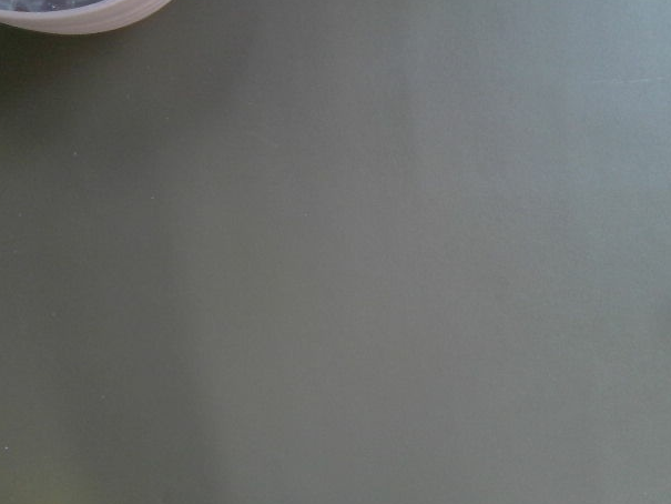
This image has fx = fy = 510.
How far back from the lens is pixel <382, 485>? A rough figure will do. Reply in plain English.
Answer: Pixel <382, 485> appears at a camera distance of 366mm.
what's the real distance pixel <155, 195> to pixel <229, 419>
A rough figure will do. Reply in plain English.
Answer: The Euclidean distance from pixel <155, 195> to pixel <229, 419> measures 161mm.
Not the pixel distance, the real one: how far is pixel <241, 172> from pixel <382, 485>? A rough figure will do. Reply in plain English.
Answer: The segment joining pixel <241, 172> and pixel <382, 485> has a length of 242mm.
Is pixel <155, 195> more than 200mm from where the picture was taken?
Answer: Yes.
